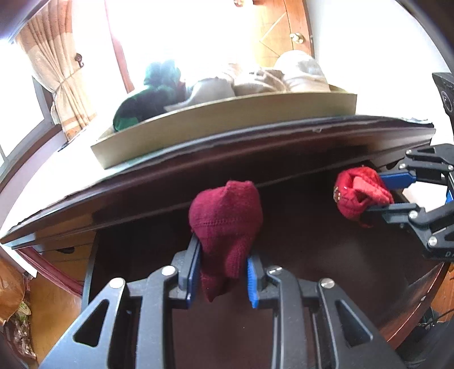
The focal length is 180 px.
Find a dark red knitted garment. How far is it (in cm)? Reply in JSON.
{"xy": [226, 224], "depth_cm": 9.2}
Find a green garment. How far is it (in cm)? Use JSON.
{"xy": [150, 96], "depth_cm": 18.3}
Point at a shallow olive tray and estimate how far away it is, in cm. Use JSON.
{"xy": [227, 119], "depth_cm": 16.1}
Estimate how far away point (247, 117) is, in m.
0.163
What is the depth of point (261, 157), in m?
0.164
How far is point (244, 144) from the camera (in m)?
0.157
